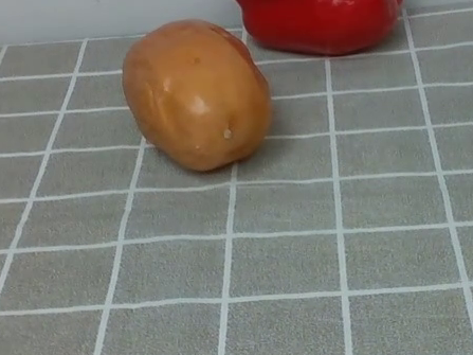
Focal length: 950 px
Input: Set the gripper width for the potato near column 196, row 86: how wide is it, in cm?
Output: 5.9 centimeters, roughly.
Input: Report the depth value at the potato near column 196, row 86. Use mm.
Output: The camera is 414 millimeters from the potato near column 196, row 86.
